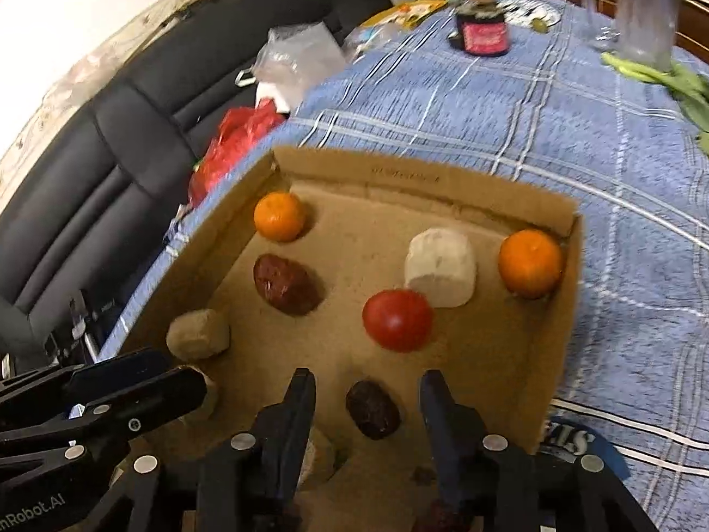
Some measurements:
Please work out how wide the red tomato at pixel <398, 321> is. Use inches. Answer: 1.2 inches
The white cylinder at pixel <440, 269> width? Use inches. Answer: I'd say 1.3 inches.
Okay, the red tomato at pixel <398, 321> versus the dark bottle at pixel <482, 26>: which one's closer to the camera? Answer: Going with the red tomato.
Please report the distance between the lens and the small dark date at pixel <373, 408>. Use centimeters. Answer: 13.9 centimeters from the camera.
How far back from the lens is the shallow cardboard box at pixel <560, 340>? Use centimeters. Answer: 11.7 centimeters or so.
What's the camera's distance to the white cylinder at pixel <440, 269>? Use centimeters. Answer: It's 14.4 centimeters away.
